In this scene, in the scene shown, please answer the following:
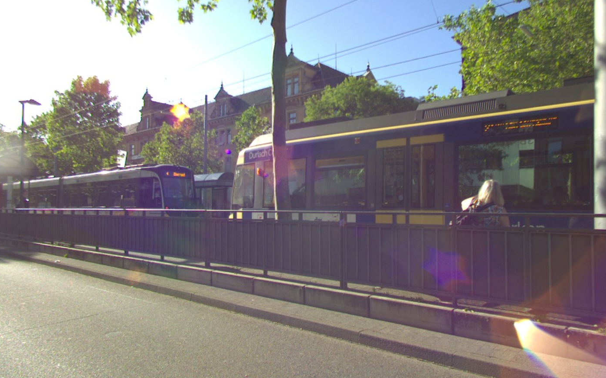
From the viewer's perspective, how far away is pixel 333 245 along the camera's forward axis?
544cm

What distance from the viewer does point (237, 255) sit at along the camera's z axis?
6.69 meters

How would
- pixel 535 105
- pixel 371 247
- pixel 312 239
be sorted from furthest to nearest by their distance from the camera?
pixel 535 105 → pixel 312 239 → pixel 371 247

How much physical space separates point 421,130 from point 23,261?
412 inches

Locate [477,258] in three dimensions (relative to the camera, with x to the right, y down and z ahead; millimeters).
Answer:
(1722, 666, 4258)

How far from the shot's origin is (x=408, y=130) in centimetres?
891

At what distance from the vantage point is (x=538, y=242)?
12.9 feet

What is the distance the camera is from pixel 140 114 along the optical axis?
7601cm

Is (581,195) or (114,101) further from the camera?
(114,101)

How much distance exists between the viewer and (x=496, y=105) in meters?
7.94

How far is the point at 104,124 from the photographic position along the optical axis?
37.8 m

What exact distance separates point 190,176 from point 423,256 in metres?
19.4

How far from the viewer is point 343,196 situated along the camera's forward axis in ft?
33.4

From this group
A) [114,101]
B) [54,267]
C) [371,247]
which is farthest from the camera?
[114,101]

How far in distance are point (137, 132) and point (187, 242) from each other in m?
75.2

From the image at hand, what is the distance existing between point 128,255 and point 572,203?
8.38m

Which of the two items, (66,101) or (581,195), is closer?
(581,195)

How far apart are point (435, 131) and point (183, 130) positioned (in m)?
40.2

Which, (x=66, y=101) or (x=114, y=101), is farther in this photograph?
(x=114, y=101)

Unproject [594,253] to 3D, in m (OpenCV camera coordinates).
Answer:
(2.47, 0.53, 3.67)

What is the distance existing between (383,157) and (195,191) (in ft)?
50.5

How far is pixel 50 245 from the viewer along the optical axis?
11.8m

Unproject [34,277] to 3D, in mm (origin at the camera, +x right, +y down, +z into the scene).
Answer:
(-5466, 1755, 8785)
